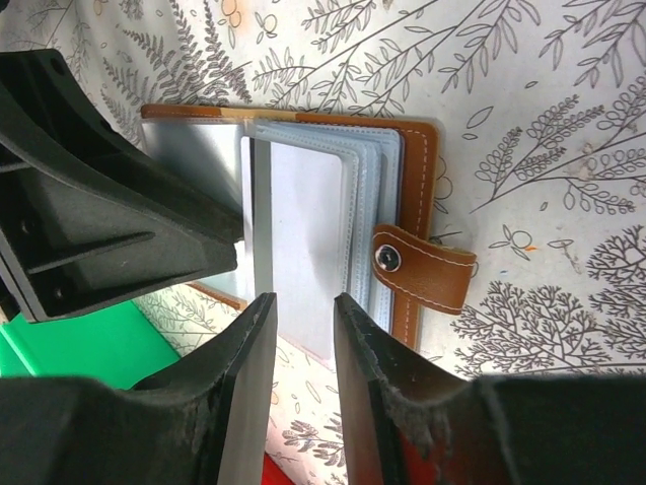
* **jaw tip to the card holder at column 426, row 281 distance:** 41 millimeters
